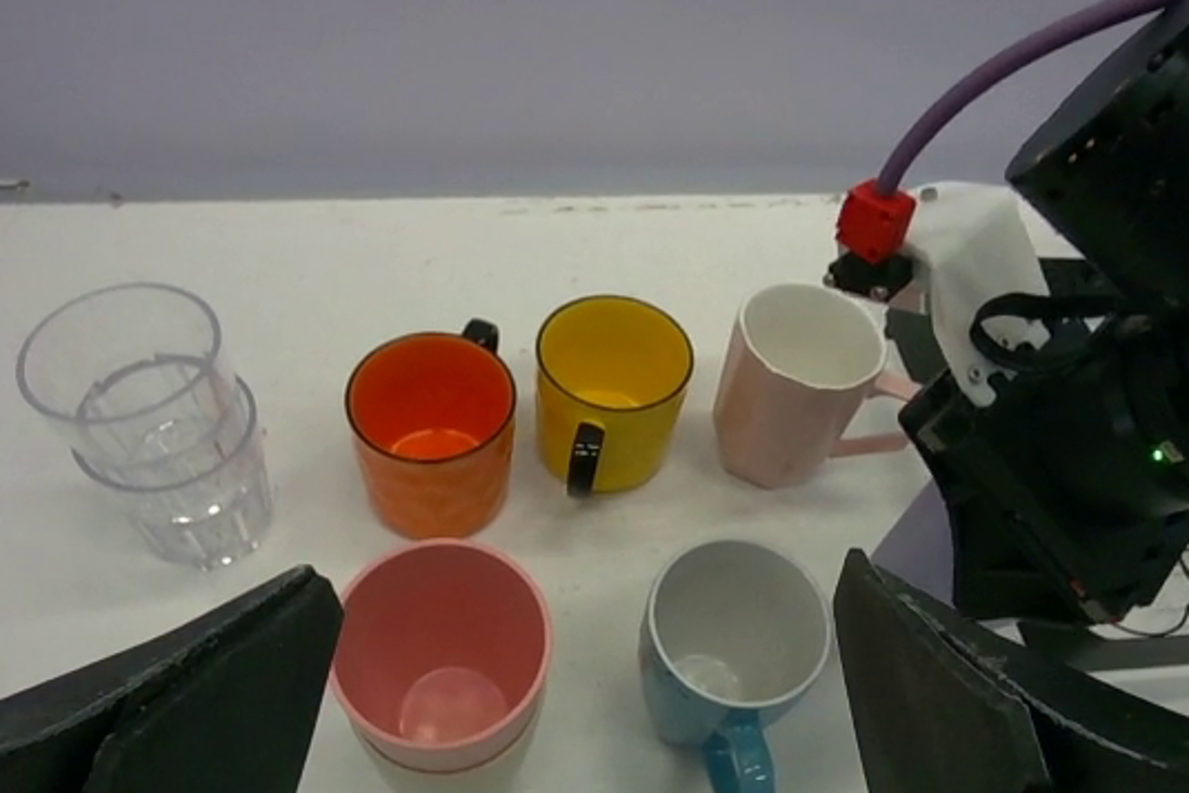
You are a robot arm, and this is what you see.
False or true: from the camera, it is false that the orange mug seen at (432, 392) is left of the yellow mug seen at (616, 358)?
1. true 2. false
2. false
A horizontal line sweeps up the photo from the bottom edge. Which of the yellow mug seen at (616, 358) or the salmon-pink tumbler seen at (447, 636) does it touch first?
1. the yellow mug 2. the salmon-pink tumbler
2. the salmon-pink tumbler
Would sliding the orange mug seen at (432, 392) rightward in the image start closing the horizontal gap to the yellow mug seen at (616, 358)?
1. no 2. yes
2. yes
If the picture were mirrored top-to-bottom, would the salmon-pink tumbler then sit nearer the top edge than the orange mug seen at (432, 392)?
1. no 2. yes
2. yes
